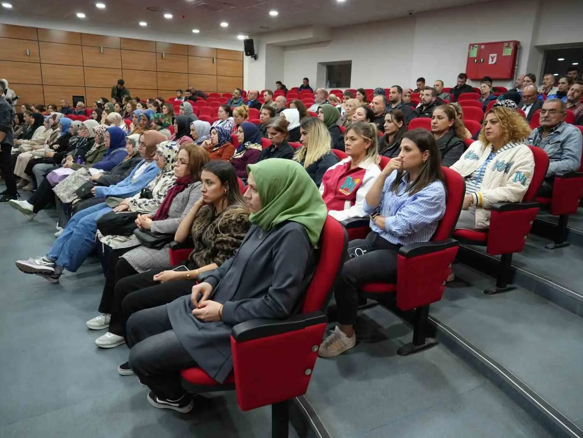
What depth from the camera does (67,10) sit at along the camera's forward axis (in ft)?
30.8

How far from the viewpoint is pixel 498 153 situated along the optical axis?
8.10ft

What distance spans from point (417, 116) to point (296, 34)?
7229 millimetres

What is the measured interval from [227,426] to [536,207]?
6.61 feet

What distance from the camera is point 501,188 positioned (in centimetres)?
228

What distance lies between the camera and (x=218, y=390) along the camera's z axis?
1237 mm

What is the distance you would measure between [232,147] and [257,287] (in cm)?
235

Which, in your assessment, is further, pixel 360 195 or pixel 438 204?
pixel 360 195

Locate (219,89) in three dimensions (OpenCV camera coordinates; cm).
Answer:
(-252, -450, 1377)

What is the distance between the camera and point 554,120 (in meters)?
2.92

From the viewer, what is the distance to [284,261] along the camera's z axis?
1.20 metres

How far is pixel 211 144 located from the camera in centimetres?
339

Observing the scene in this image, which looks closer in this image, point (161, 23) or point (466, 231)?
point (466, 231)

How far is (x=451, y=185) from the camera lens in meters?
1.83

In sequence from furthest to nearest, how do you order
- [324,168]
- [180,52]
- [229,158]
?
[180,52], [229,158], [324,168]

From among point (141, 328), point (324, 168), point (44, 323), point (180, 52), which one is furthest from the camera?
point (180, 52)

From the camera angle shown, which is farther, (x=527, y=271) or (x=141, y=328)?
(x=527, y=271)

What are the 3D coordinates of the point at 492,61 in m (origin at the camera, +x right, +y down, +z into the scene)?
(3.80, -2.99, 7.60)

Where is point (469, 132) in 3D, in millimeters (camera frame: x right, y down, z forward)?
(1480, -722, 3329)

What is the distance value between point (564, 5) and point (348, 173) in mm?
6996

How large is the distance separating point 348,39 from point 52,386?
431 inches

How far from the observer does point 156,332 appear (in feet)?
4.85

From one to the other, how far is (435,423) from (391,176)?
1.14 m
